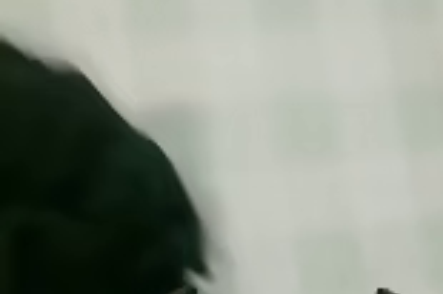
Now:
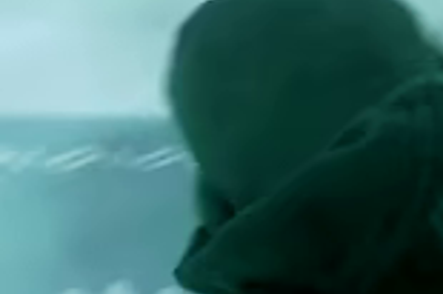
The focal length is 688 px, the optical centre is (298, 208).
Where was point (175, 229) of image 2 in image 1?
out of view
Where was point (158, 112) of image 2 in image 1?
out of view
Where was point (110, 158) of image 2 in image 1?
out of view
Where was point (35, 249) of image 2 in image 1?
out of view
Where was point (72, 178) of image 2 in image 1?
out of view
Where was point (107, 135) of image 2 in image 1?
out of view
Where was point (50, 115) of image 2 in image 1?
out of view
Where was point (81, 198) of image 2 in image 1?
out of view
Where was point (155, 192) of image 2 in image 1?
out of view
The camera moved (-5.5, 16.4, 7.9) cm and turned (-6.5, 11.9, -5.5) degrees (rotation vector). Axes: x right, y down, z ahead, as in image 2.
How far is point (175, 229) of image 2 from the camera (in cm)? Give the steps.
Match in image 1: out of view, so can't triangulate
Depth by eye ≈ 29.9 cm
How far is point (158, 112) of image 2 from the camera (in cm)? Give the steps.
Match in image 1: out of view, so can't triangulate
Depth by eye ≈ 30.1 cm
